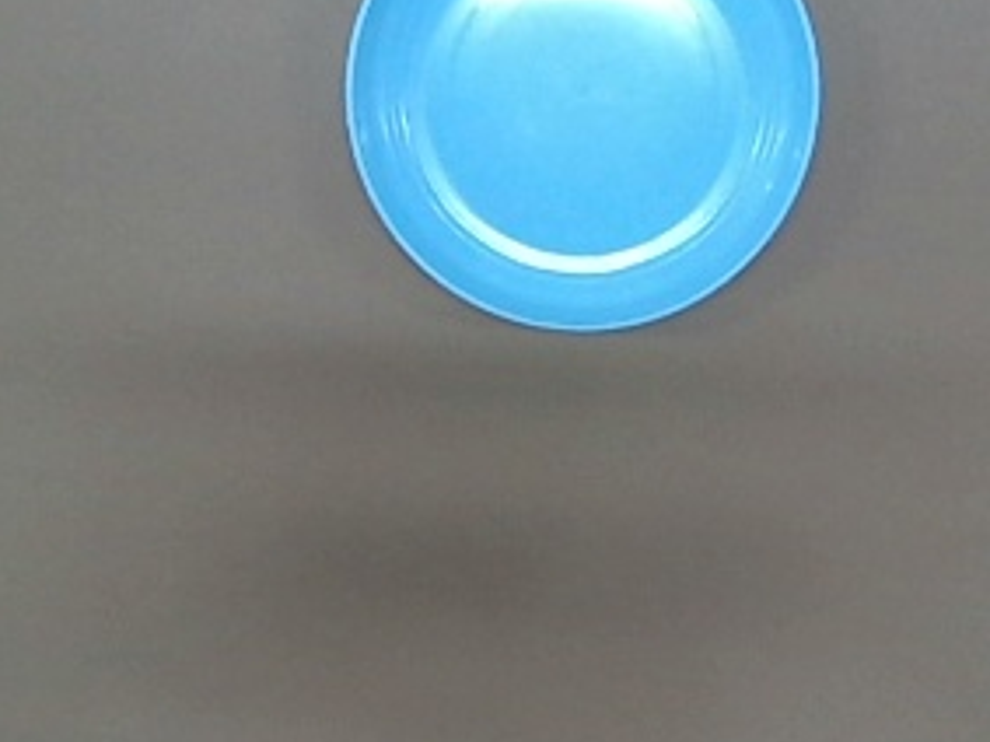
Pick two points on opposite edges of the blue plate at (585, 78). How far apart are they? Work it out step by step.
Actual size ~ 19.6 cm
Opposite edges: (348, 92), (816, 92)
Apparent size = 816 - 348 = 468 px
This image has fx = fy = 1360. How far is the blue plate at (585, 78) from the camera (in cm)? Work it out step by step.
Depth = focal length * actual size / apparent size = 1360 * 19.6 / 468 = 57.0 cm
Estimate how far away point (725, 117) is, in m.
0.583
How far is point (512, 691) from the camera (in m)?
0.644
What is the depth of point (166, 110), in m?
0.589
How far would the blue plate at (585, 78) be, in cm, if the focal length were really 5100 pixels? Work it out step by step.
Depth = focal length * actual size / apparent size = 5100 * 19.6 / 468 = 213.6 cm
